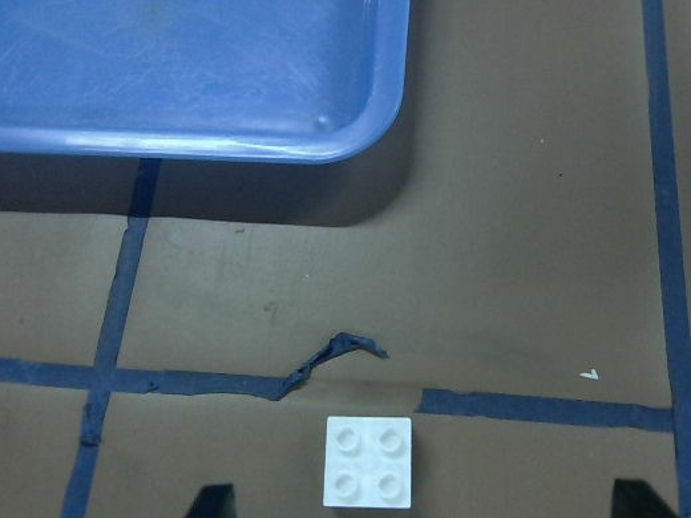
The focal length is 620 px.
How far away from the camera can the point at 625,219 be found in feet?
0.878

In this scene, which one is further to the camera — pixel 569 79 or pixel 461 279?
pixel 569 79

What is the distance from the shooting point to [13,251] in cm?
28.9

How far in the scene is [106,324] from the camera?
0.893 ft

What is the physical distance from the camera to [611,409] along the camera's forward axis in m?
0.241

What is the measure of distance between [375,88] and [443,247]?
74mm

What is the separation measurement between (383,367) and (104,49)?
0.217 meters

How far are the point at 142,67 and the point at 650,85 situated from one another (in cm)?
24.9

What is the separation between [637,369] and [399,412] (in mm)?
98

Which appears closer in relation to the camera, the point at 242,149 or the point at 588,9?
the point at 242,149

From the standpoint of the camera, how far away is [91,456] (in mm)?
253

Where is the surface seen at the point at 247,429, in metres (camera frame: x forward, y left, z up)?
(0.251, 0.040, -0.069)

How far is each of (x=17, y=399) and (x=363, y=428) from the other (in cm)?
14.9

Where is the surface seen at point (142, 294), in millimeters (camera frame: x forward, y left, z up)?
(276, 89, -16)

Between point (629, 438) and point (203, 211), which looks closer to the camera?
point (629, 438)

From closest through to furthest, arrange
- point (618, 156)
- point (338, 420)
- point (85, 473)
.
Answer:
point (338, 420) → point (85, 473) → point (618, 156)

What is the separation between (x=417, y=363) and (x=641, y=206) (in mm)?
122

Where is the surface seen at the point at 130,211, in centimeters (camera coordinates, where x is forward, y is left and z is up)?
(29.0, 9.9, 2.2)

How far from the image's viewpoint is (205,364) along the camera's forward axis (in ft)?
0.860

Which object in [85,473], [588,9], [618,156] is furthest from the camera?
[588,9]

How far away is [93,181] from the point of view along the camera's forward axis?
0.298m

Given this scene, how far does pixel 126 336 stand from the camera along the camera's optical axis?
0.884 feet

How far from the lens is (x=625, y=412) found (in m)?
0.240
